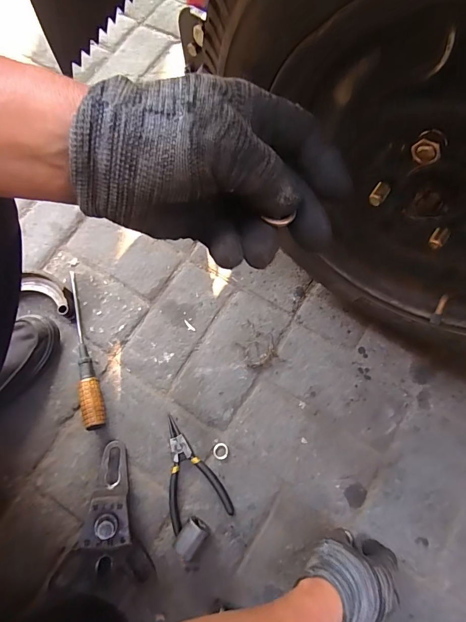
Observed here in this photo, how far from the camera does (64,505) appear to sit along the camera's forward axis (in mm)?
487

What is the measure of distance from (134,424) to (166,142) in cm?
44.5

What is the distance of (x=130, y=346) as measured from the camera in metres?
0.549

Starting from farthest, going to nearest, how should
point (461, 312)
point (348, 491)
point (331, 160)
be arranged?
point (348, 491) → point (461, 312) → point (331, 160)

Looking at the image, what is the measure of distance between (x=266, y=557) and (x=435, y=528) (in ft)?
0.709

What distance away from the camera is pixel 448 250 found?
0.352 metres

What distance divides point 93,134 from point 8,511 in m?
0.538

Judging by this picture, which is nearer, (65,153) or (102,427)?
(65,153)

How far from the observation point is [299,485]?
476mm

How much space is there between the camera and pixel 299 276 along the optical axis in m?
0.566

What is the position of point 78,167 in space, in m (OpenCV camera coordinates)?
(-0.071, -0.066, 0.165)

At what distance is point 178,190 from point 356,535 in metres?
0.477

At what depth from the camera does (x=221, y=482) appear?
18.90 inches

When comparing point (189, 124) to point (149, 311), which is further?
point (149, 311)

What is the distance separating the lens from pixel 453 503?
1.519ft

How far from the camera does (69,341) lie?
555 mm

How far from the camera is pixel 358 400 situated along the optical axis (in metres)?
0.505

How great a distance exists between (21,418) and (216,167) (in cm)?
51.3

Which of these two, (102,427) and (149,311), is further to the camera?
(149,311)

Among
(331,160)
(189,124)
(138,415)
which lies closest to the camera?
(189,124)

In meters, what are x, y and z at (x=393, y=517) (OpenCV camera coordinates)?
(0.202, 0.260, 0.455)

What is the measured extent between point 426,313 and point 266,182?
0.331m

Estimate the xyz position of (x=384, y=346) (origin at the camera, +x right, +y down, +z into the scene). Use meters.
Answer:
(0.223, 0.052, 0.532)
